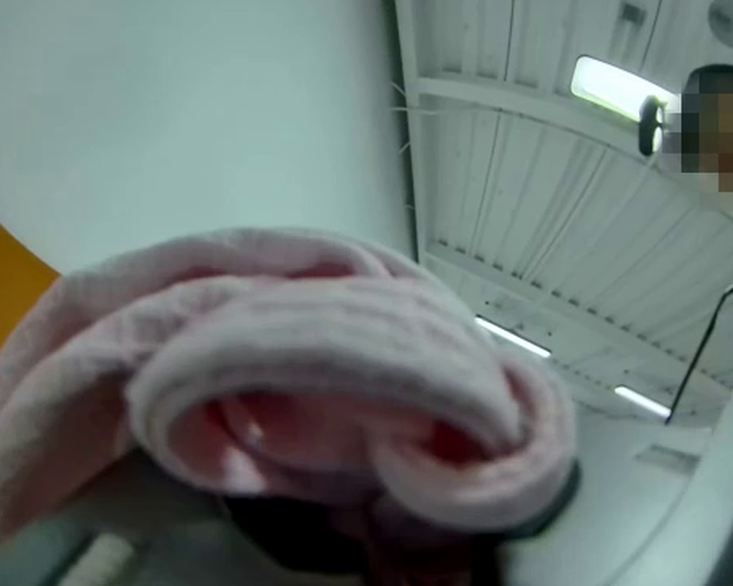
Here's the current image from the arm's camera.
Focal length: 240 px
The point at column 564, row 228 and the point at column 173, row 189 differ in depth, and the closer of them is the point at column 173, row 189.
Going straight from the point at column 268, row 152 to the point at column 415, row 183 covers 1.4 m.
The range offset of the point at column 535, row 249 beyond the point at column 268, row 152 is 1.0 m.
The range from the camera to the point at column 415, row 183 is 2.0 m.
